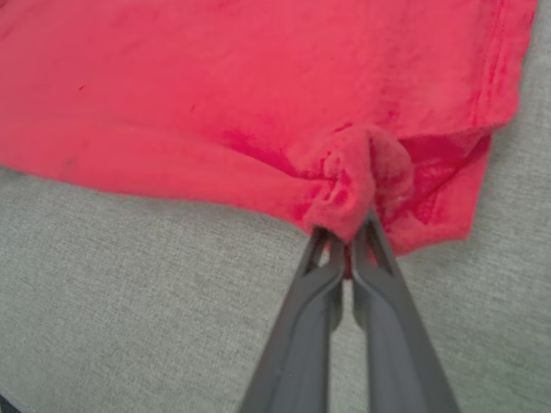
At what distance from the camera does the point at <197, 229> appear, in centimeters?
about 19.4 cm

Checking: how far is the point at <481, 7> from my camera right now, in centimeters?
about 16.7 cm

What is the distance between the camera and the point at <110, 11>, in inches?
about 10.8 in

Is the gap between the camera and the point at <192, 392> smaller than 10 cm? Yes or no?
no

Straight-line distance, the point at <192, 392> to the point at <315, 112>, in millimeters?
about 137 mm

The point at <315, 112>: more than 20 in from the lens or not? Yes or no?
no

